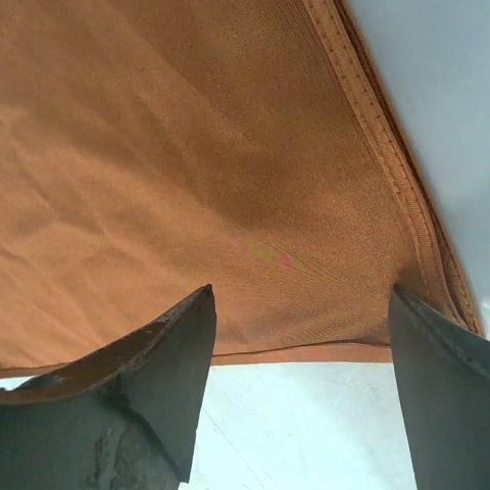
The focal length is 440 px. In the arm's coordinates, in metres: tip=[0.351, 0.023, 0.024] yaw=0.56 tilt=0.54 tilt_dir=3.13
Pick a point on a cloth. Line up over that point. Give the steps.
Cloth: pixel (136, 150)
Going straight down, the gripper lands at: (322, 268)
Offset right in the image ≈ -0.081 m
Offset up in the image ≈ 0.031 m
Image right, in the arm's axes = (cos(yaw), sin(yaw)) = (cos(0.56), sin(0.56)) = (0.847, 0.531)
Image up, in the arm's axes = (-sin(yaw), cos(yaw)) = (-0.531, 0.847)
Move = offset right × image right + offset up × image up = -0.081 × (0.847, 0.531) + 0.031 × (-0.531, 0.847) = (-0.085, -0.017) m
Target = tip + move = (0.351, 0.023) + (-0.085, -0.017) = (0.266, 0.006) m
Length of the move = √((-0.085)² + (-0.017)²) = 0.087 m
Lined up before moving (within 0.02 m)? 0.087 ≥ 0.02, so no
